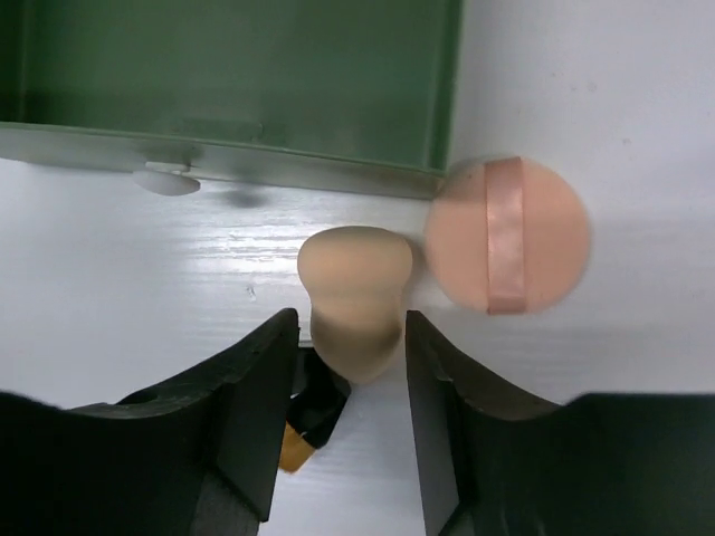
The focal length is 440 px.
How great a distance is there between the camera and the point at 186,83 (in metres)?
0.181

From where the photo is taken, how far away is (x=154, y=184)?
14.4cm

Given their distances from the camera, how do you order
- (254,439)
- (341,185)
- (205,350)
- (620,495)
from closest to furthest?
(620,495), (254,439), (341,185), (205,350)

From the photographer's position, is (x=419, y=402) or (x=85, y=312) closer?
(x=419, y=402)

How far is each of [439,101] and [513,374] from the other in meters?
0.109

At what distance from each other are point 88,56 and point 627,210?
22.9cm

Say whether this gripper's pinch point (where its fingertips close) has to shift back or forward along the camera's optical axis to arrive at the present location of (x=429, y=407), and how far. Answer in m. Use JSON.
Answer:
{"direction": "back", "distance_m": 0.063}

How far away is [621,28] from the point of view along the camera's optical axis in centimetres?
16.4

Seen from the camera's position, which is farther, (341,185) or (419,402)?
(341,185)

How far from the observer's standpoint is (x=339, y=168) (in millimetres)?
120

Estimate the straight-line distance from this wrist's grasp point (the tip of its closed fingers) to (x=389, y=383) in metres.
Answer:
0.040

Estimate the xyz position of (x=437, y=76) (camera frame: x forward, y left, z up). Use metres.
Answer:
(0.169, -0.027, 0.073)

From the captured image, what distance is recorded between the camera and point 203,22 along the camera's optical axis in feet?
0.590

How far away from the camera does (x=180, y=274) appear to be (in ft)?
0.600

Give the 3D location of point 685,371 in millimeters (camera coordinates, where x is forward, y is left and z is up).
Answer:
(162, -119, -40)

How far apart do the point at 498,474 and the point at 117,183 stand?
0.191 metres

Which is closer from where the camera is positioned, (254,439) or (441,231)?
(254,439)

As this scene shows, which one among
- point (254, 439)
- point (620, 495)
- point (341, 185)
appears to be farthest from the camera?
point (341, 185)

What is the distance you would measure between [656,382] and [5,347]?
27.0cm

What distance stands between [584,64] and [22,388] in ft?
0.884

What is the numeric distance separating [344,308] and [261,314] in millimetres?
48

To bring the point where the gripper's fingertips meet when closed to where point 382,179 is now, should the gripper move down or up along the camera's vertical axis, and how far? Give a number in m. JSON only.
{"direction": "up", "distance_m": 0.044}

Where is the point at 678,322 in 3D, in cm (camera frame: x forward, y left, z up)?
(16.2, -11.6, -2.1)

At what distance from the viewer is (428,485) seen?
88 millimetres

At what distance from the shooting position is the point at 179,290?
183 millimetres

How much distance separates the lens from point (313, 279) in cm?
14.7

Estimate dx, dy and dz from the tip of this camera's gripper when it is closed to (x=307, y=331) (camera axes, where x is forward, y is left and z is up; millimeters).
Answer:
(28, 18, -8)
